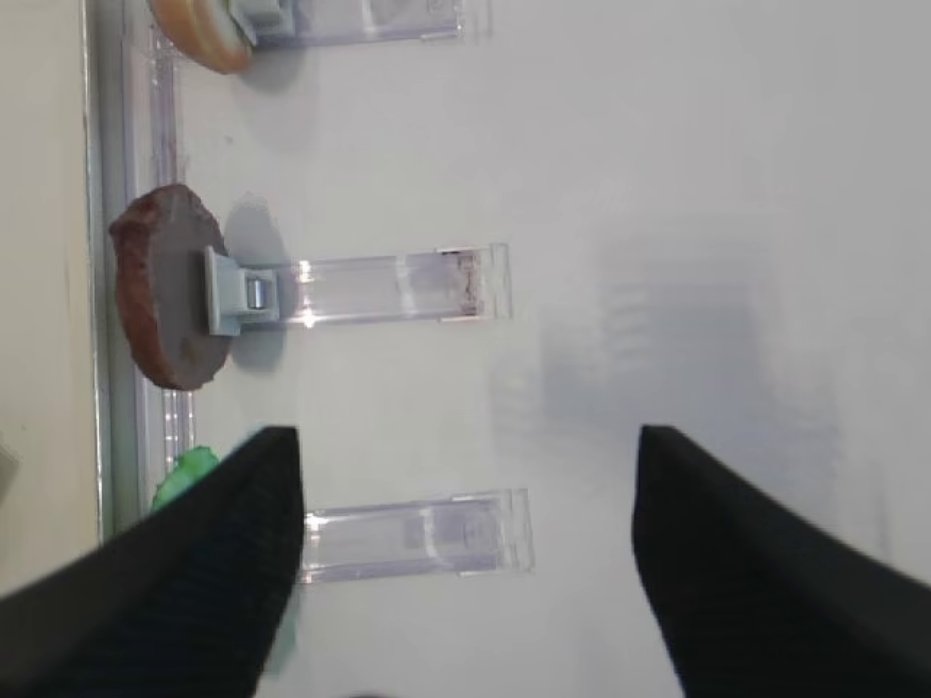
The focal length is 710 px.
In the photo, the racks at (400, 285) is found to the left of the gripper.
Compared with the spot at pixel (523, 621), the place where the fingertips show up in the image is higher.
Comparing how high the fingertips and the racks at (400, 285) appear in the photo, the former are lower.
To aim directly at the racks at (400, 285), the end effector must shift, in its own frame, down.
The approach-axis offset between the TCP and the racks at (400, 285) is 23.9 cm.
